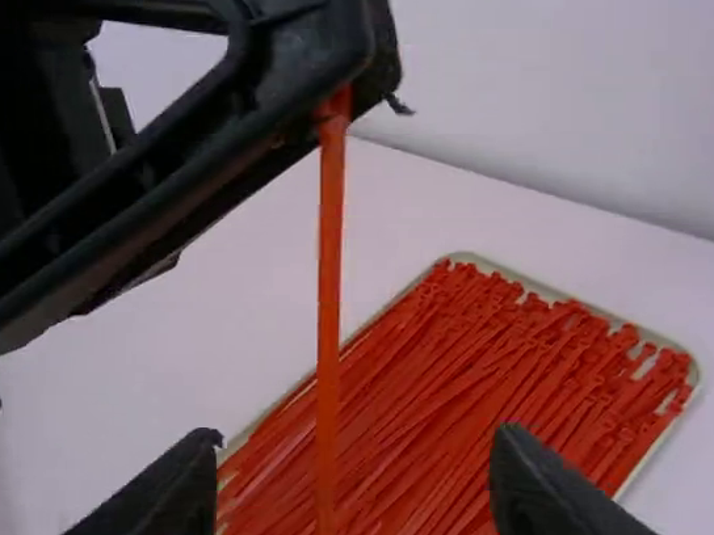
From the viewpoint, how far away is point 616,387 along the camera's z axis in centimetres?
38.8

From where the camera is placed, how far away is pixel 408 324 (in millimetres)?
495

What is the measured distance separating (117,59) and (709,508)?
29.74 inches

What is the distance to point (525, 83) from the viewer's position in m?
0.557

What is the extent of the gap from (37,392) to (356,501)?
0.441 meters

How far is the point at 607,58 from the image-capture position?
18.55 inches

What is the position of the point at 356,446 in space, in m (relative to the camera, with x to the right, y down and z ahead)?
(-0.001, 0.145, 0.418)

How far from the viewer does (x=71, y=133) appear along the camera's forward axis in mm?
88

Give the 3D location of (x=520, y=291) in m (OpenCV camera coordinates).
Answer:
(0.155, 0.023, 0.489)

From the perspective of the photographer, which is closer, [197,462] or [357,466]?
[197,462]

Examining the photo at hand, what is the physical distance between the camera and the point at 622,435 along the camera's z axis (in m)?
0.356

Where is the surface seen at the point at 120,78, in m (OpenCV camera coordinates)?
(-0.310, -0.248, 0.666)

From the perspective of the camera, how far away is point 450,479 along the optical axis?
14.68 inches

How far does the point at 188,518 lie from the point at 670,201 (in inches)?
21.90

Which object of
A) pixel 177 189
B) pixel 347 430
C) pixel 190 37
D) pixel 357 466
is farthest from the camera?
pixel 190 37

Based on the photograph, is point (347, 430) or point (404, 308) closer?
point (347, 430)

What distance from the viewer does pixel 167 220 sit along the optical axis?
0.217 feet

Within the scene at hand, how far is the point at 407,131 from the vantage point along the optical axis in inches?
30.24

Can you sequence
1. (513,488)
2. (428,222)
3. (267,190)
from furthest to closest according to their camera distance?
(267,190) → (428,222) → (513,488)

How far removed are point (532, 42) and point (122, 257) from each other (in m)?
0.548

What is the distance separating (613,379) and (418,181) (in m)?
0.381

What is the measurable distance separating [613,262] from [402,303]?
0.677 ft

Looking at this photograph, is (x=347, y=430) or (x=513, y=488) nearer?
(x=513, y=488)
